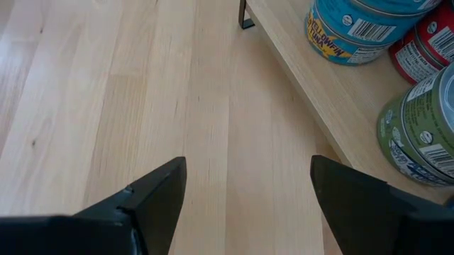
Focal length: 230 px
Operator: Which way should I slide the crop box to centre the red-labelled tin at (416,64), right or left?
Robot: Right.
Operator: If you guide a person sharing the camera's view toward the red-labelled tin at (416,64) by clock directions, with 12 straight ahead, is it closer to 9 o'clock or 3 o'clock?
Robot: 3 o'clock.
